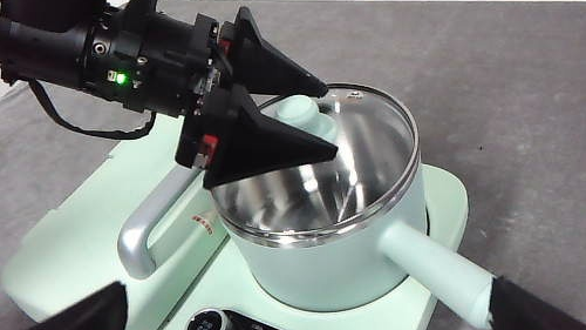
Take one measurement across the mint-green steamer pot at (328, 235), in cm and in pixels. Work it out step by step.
True size ≈ 14.2 cm
Opposite edges: (254, 277), (424, 192)
Apparent size = √((424 - 254)² + (277 - 192)²) = 190 px
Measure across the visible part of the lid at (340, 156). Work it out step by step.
True size ≈ 15.2 cm
Opposite edges: (215, 199), (416, 131)
Apparent size = √((416 - 215)² + (199 - 131)²) = 212 px
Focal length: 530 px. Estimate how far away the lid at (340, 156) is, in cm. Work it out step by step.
Distance from the camera = focal length × true size / apparent size = 530 × 15.2 / 212 = 38.0 cm
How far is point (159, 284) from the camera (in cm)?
40.9
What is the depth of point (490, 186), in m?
0.503
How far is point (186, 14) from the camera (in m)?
0.951
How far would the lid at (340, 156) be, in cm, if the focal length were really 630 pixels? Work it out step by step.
Distance from the camera = focal length × true size / apparent size = 630 × 15.2 / 212 = 45.2 cm
